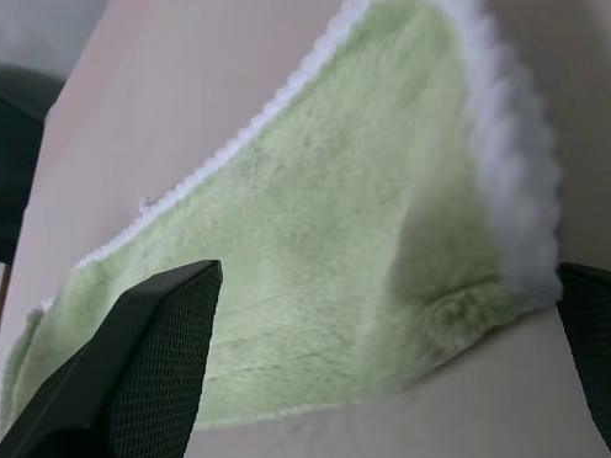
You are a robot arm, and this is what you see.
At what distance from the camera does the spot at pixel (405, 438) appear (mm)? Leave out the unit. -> 120
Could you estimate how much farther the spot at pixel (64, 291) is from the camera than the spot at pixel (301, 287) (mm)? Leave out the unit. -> 152
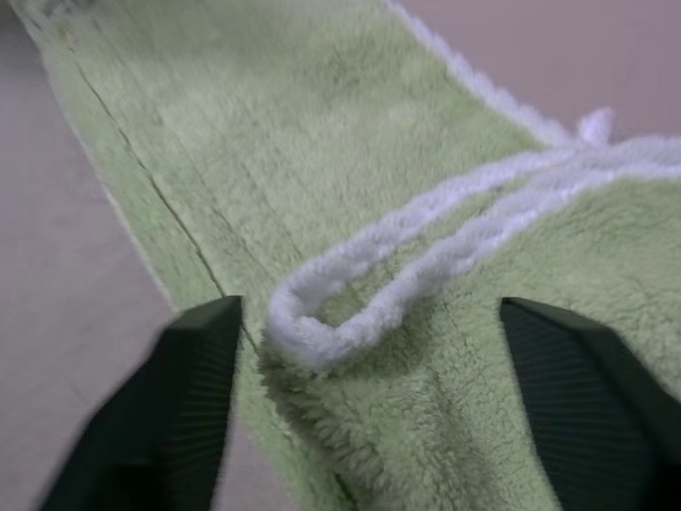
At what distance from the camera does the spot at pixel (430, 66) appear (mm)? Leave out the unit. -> 173
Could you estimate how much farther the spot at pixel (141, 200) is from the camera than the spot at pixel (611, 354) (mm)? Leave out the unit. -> 84
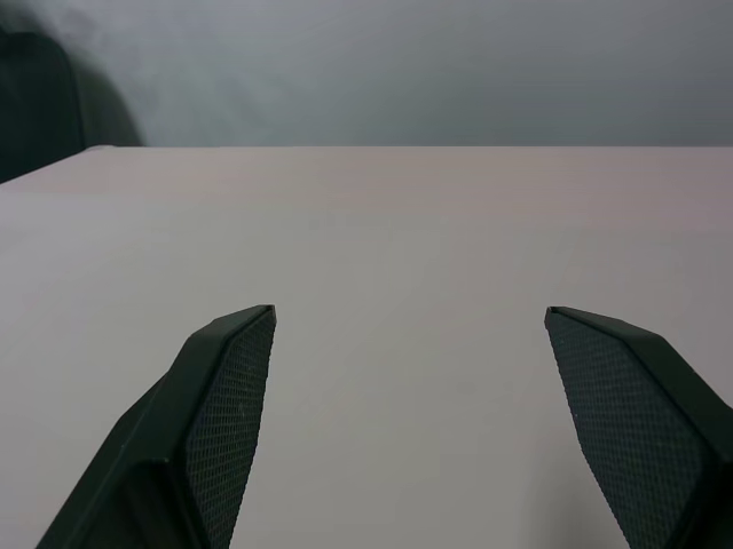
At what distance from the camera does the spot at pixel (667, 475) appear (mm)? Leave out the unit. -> 64
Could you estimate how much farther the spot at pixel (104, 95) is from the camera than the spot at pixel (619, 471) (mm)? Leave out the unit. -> 822
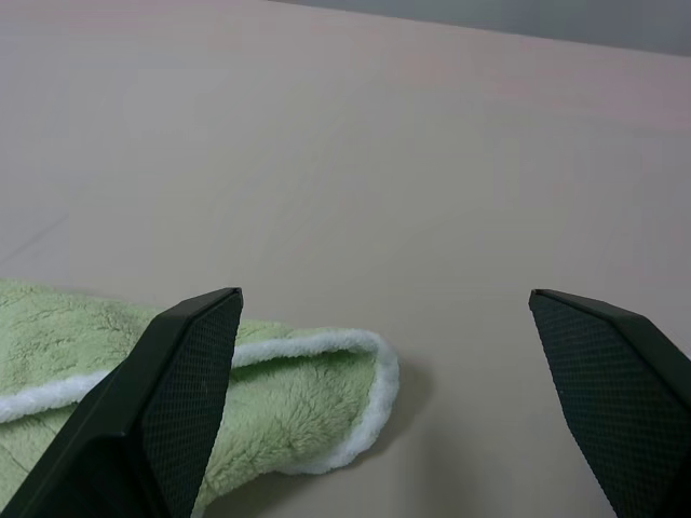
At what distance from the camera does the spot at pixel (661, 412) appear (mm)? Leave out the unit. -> 61
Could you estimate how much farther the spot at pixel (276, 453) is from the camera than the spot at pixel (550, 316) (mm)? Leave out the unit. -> 42
